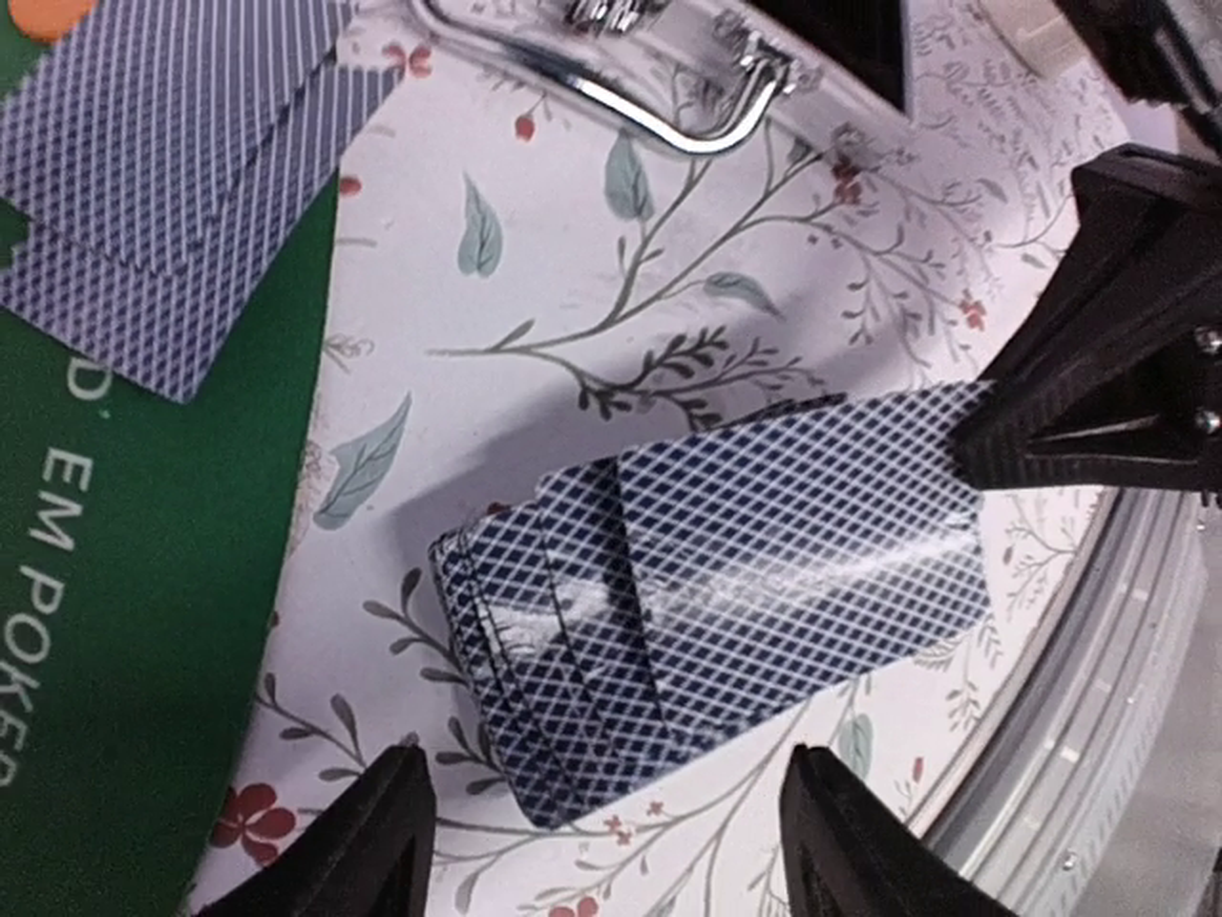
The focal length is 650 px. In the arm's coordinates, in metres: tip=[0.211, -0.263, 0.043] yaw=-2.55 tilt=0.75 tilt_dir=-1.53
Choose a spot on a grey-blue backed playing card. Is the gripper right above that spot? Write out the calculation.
Grey-blue backed playing card: at (804, 545)
Spot straight below the gripper: (556, 745)
Error right in the picture ≈ 0.046 m
Error up in the picture ≈ 0.038 m
Picture right, in the arm's axes = (cos(yaw), sin(yaw)) = (cos(-2.55), sin(-2.55)) = (-0.830, -0.558)
Picture up, in the arm's axes = (-sin(yaw), cos(yaw)) = (0.558, -0.830)
Move = error right * picture right + error up * picture up = 0.046 * (-0.830, -0.558) + 0.038 * (0.558, -0.830) = (-0.017, -0.057) m
Goal = tip + move = (0.211, -0.263) + (-0.017, -0.057) = (0.194, -0.320) m
Length of the move = sqrt((-0.017)^2 + (-0.057)^2) = 0.059 m
Lined up (within 0.02 m)? 0.059 >= 0.02, so no
